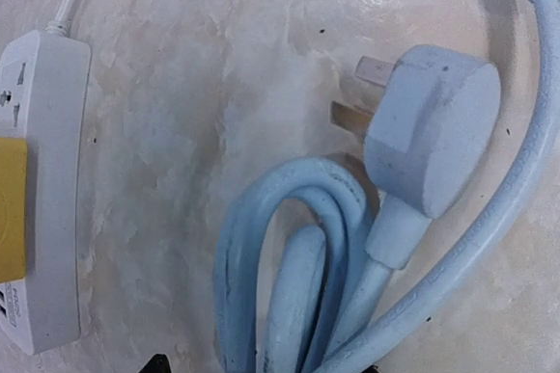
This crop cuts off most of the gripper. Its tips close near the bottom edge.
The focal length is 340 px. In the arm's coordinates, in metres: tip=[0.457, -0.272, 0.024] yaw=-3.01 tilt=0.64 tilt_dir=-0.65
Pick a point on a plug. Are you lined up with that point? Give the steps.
Plug: at (432, 122)
Where the gripper would land if lowered straight down: (256, 368)
Error right in the image ~ 0.047 m
Error up in the image ~ 0.064 m
Image right, in the arm's axes = (cos(yaw), sin(yaw)) = (cos(-3.01), sin(-3.01)) = (-0.991, -0.131)
Image up, in the arm's axes = (-sin(yaw), cos(yaw)) = (0.131, -0.991)
Move = error right * image right + error up * image up = 0.047 * (-0.991, -0.131) + 0.064 * (0.131, -0.991) = (-0.038, -0.070) m
New position = tip + move = (0.457, -0.272) + (-0.038, -0.070) = (0.419, -0.342) m
Distance to move = sqrt((-0.038)**2 + (-0.070)**2) = 0.080 m
Lined up (within 0.02 m)? 0.080 >= 0.02, so no
